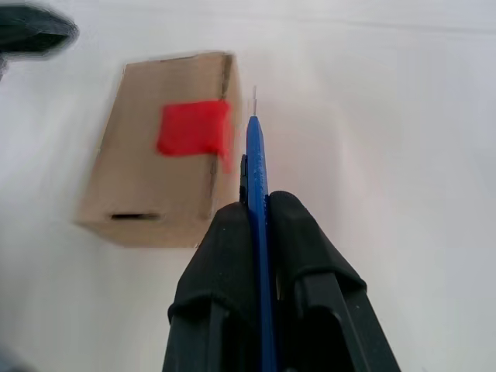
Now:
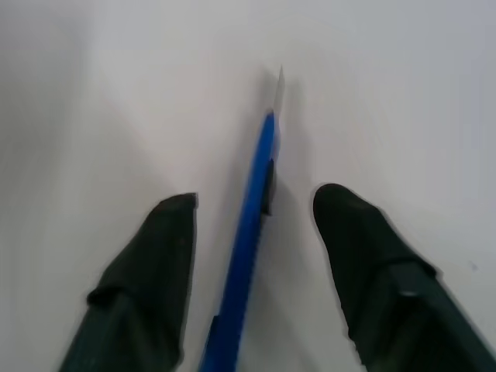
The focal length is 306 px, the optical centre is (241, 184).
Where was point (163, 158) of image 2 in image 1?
[405, 213]
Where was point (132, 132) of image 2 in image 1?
[377, 190]
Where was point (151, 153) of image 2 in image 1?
[396, 208]
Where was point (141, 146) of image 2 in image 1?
[387, 202]
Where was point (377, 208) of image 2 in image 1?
on the gripper
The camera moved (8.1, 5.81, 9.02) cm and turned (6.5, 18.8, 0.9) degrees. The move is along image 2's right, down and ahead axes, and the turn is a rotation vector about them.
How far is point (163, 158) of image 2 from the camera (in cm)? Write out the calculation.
Same point in image 1: (405, 213)
Lens distortion: small
With the camera's turn undone = (405, 213) rotated by (-6.5, -18.8, -0.9) degrees = (294, 242)
Parallax in x = 294 − 163 = 131 px
Pixels from centre = 294 − 241 = 53 px
Depth = (focal length × move right − pixels from centre × move ahead) / parallax = (306 × 8.1 − 53 × 9.02) / 131 = (2478.6 − 478.06) / 131 = 2000.54 / 131 = 15.3 cm
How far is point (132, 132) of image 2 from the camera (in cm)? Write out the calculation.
Same point in image 1: (377, 190)
Lens distortion: small
With the camera's turn undone = (377, 190) rotated by (-6.5, -18.8, -0.9) degrees = (269, 222)
Parallax in x = 269 − 132 = 137 px
Pixels from centre = 269 − 241 = 28 px
Depth = (focal length × move right − pixels from centre × move ahead) / parallax = (306 × 8.1 − 28 × 9.02) / 137 = (2478.6 − 252.56) / 137 = 2226.04 / 137 = 16.2 cm
